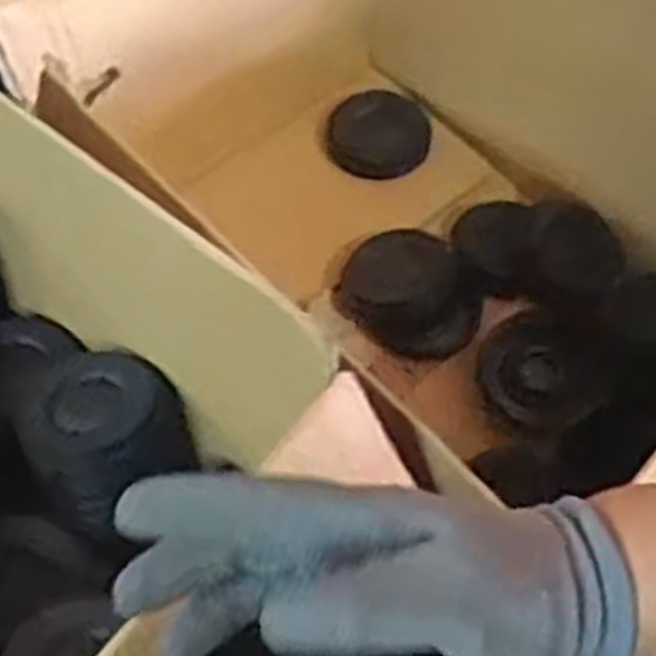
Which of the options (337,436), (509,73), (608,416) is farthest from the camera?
(509,73)

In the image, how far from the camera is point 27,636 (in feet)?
2.790

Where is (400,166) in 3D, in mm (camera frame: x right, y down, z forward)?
(90, -198, 1254)

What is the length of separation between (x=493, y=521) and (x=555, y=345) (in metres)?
0.757

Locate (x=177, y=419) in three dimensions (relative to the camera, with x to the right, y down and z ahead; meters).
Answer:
(-0.130, 0.078, 0.917)

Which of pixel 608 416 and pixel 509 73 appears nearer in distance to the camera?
pixel 608 416

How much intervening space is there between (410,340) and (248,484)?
29.54 inches

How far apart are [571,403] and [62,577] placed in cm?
51.5

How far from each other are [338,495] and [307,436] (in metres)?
0.279

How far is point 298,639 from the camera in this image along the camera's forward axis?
328 mm

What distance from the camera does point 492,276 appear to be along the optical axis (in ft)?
3.709

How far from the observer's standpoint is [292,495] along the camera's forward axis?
356 mm

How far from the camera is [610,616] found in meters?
0.357

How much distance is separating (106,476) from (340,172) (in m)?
0.551

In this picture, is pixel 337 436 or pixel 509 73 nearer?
pixel 337 436

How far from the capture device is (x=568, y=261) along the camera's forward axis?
114.9 cm

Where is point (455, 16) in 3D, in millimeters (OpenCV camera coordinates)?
(149, -365, 1187)

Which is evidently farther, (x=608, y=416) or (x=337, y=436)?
(x=608, y=416)

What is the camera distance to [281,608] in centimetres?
32.9

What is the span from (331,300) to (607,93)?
1.538 feet

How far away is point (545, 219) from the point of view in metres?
1.167

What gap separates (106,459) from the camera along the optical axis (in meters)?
0.862

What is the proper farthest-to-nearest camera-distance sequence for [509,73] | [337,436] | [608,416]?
[509,73], [608,416], [337,436]
